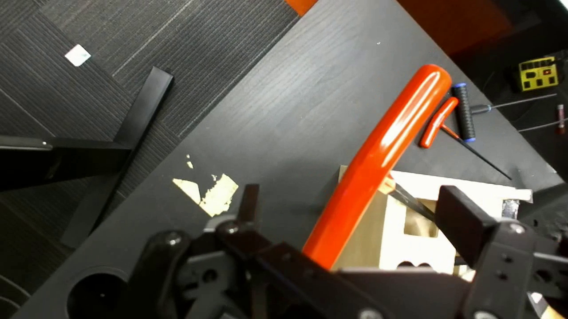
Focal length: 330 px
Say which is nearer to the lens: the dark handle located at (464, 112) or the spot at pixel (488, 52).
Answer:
the dark handle located at (464, 112)
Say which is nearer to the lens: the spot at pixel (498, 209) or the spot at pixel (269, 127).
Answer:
the spot at pixel (498, 209)
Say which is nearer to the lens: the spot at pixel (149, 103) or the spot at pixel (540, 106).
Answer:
the spot at pixel (149, 103)
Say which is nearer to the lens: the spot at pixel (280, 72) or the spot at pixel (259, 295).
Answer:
the spot at pixel (259, 295)
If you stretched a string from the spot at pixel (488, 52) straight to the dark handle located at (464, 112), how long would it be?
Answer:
21.0 inches
